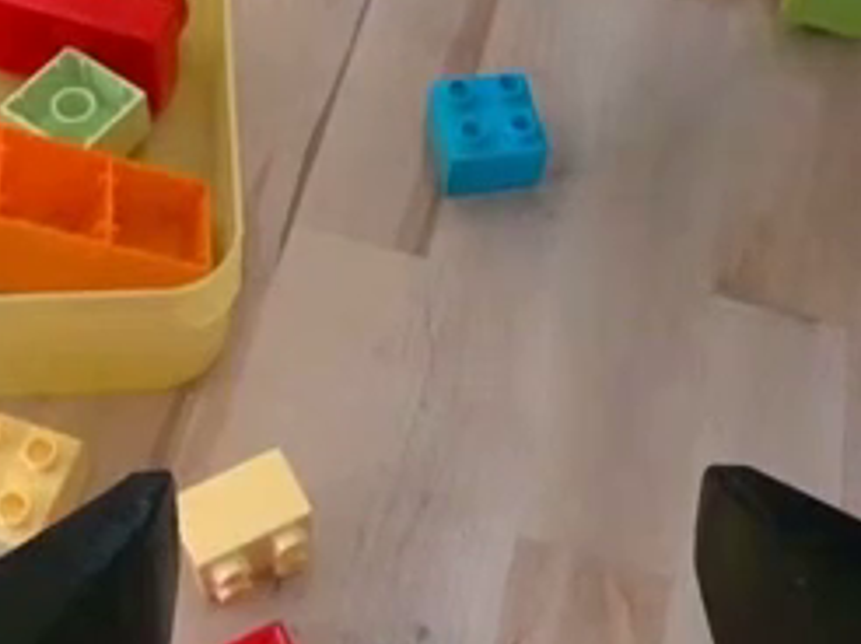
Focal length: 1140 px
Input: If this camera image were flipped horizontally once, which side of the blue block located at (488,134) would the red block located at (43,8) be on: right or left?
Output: right
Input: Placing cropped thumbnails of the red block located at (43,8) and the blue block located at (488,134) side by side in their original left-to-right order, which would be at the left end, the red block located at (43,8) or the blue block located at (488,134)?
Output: the red block
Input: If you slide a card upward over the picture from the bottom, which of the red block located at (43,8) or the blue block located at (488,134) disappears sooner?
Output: the blue block
